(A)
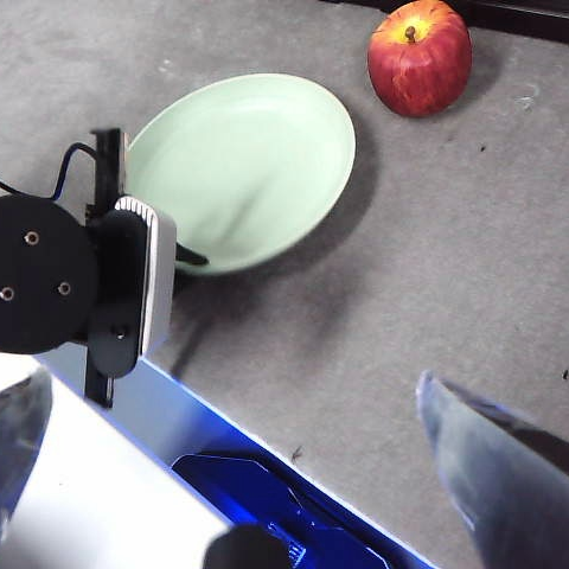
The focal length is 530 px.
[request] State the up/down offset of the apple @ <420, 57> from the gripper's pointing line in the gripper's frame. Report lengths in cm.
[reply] up: 8.3
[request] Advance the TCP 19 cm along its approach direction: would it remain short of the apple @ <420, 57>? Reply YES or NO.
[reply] YES
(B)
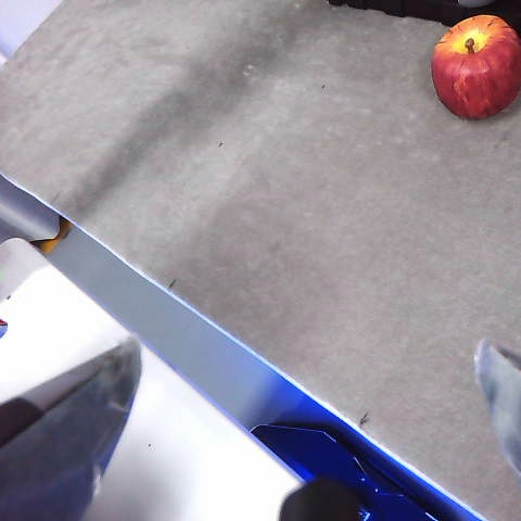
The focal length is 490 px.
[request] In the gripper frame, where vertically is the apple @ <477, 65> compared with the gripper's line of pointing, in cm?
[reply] up: 7.4
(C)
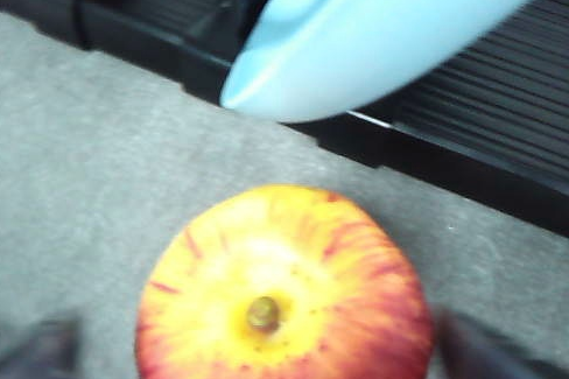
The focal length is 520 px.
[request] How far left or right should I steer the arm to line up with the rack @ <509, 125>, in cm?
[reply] right: 8.6
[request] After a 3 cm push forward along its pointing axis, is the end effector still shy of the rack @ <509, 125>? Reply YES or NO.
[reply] YES
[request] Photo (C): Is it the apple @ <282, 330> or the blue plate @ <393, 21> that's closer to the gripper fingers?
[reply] apple
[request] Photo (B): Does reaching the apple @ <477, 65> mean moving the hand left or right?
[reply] right
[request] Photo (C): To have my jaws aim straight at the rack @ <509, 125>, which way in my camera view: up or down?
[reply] up
